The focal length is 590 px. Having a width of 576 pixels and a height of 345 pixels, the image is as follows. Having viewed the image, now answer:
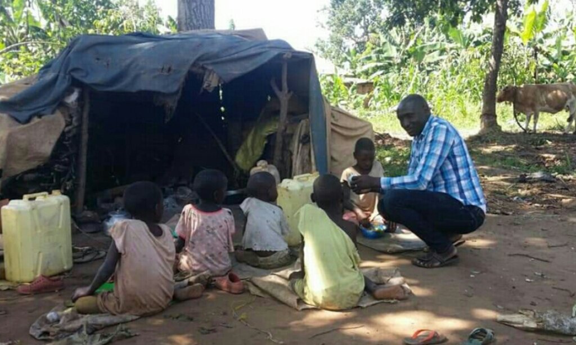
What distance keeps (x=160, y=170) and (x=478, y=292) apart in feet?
17.0

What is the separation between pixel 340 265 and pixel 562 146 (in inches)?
360

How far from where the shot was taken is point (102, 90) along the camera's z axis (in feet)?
18.8

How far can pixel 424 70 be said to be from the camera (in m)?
18.6

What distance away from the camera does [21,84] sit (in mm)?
6203

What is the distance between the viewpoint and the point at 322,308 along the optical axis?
12.1ft

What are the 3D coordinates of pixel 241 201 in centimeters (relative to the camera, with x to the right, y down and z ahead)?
(-58, 36, 730)

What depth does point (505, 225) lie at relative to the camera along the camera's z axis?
6.10 metres

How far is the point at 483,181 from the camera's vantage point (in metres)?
8.44

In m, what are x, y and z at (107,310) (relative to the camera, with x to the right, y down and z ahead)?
(-1.08, 0.83, 3.53)

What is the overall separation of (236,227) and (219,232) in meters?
1.91

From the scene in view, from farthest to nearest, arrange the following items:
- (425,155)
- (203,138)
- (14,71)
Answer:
(14,71) > (203,138) > (425,155)

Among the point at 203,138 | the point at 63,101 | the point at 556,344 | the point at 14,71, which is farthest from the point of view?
the point at 14,71

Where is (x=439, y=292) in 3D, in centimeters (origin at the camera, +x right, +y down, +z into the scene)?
(103, 82, 399)

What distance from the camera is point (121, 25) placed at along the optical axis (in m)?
15.4

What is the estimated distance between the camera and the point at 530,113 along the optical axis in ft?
43.3

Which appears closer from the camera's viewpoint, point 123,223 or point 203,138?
point 123,223

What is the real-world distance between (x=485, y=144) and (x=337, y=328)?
9.17 m

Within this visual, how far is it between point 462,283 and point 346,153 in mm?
2561

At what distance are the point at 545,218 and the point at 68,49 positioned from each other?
17.8 feet

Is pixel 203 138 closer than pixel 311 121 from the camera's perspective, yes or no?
No

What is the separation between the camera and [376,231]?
5.40m

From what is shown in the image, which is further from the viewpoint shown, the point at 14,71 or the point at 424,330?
the point at 14,71
